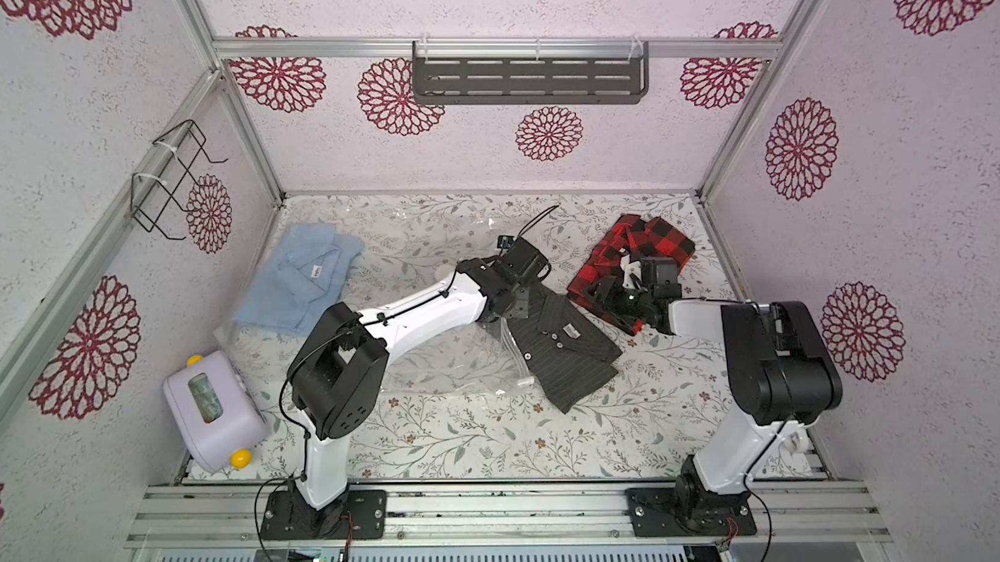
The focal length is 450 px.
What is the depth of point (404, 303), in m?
0.555
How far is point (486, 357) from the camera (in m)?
0.940
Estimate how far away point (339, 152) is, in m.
1.173
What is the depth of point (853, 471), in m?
0.807
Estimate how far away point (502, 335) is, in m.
0.866
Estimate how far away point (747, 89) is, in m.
1.045
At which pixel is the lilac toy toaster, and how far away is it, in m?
(217, 419), 0.765 m
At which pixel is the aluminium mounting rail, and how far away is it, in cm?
(457, 518), 76.6 cm
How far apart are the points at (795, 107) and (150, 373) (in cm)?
135.1
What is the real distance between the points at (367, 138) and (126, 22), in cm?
51.9
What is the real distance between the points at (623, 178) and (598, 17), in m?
0.472
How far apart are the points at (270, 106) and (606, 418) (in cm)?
99.9
